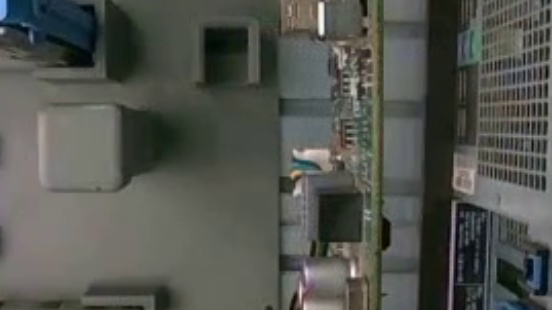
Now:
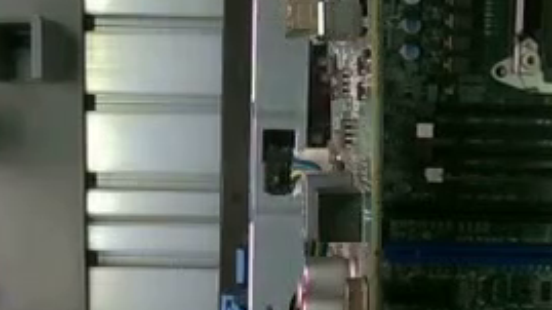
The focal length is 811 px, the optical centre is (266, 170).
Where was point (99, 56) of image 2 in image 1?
[288, 61]
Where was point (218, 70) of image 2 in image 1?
[421, 75]
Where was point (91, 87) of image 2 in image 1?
[283, 92]
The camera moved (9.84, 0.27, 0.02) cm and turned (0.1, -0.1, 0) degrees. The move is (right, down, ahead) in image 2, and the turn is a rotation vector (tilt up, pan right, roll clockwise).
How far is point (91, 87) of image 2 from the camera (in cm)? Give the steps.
Match in image 1: (283, 92)
Lens distortion: small
Without the rotation = (283, 92) rotated by (-0.1, 0.1, 0) degrees = (284, 93)
Shift in x = 284 − 91 = 193 px
Pixels from centre = 284 − 266 = 18 px
Depth = (focal length × move right − pixels from centre × move ahead) ÷ shift = (811 × 9.84 − 18 × 0.02) ÷ 193 = (7980.24 − 0.36) ÷ 193 = 7979.88 ÷ 193 = 41.3 cm
